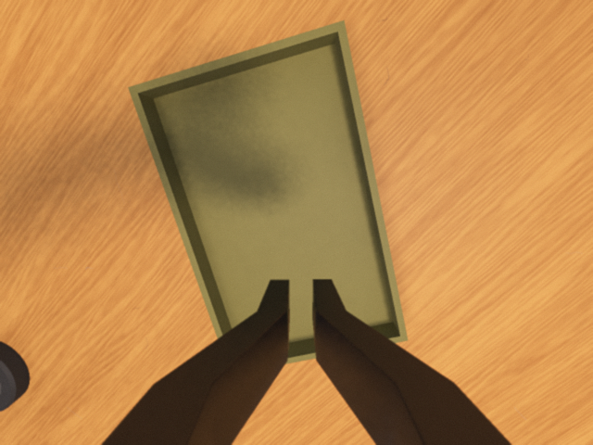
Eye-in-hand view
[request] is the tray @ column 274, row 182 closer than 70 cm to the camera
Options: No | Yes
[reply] Yes
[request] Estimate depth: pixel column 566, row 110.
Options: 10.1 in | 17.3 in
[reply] 10.1 in
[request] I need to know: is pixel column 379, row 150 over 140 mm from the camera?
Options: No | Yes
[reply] Yes
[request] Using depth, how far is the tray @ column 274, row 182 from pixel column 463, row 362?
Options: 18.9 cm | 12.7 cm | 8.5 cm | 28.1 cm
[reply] 28.1 cm
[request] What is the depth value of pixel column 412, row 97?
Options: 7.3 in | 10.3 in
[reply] 10.3 in
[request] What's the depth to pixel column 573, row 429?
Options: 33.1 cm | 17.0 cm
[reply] 33.1 cm
